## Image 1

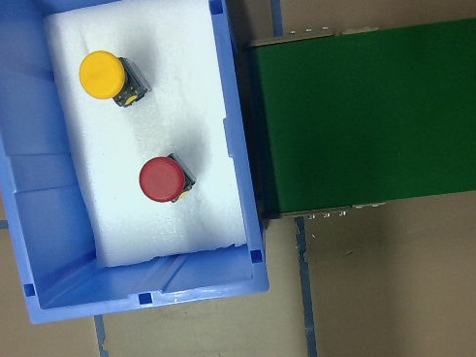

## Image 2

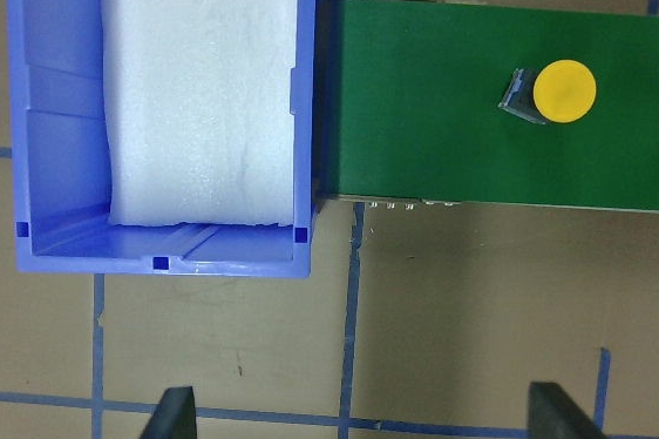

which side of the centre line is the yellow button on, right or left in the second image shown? Right
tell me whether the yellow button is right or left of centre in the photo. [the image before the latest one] Left
